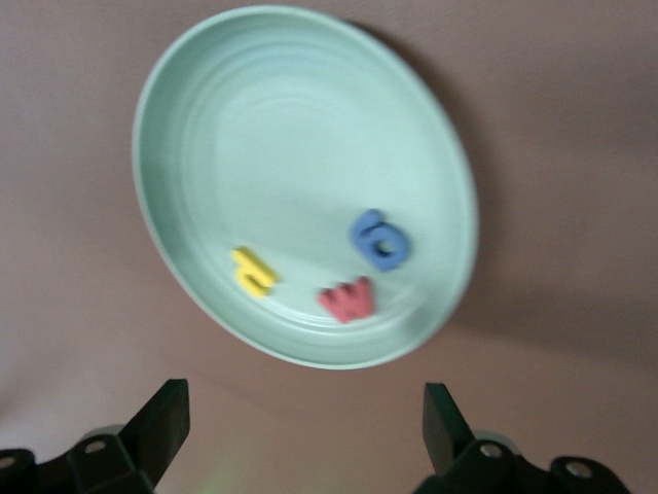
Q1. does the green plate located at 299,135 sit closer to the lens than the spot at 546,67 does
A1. no

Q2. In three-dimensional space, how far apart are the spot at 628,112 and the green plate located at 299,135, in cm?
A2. 14.6 centimetres

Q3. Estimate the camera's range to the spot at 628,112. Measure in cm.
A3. 15.6 centimetres

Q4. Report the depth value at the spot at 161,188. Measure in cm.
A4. 25.0 centimetres

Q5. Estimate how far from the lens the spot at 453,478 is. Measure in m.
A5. 0.090 metres

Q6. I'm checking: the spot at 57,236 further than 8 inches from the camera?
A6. yes

